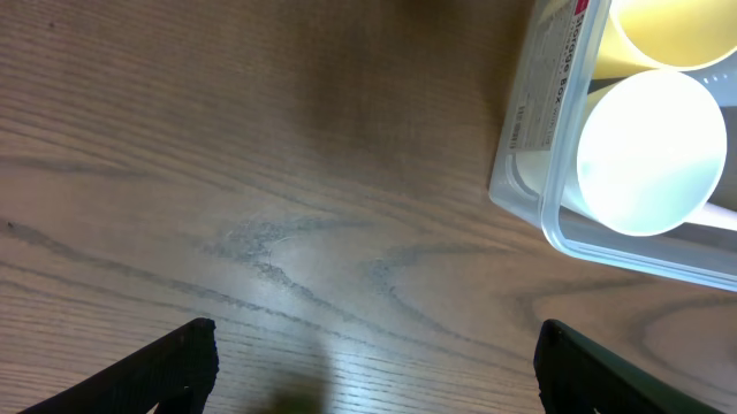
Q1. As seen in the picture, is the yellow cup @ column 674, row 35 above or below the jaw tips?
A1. above

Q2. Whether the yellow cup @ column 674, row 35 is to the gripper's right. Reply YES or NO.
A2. YES

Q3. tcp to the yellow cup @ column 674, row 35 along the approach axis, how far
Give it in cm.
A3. about 13.7 cm

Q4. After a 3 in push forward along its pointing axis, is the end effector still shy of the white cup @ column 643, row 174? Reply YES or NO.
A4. YES

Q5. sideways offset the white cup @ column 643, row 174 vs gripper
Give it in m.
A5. right 0.135 m

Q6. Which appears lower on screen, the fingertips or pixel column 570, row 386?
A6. pixel column 570, row 386

